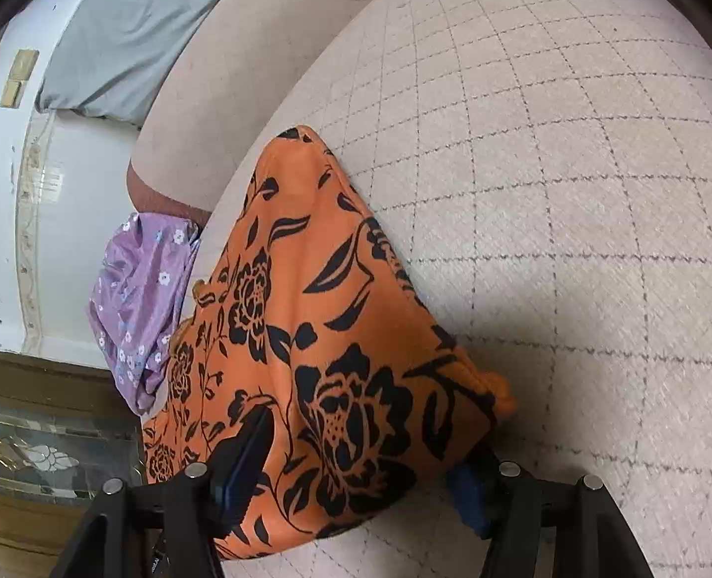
(1) Camera distance of the orange garment at [322, 301] (centimetres)?
Solution: 12.9
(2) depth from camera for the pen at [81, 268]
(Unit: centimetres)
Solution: pen not found
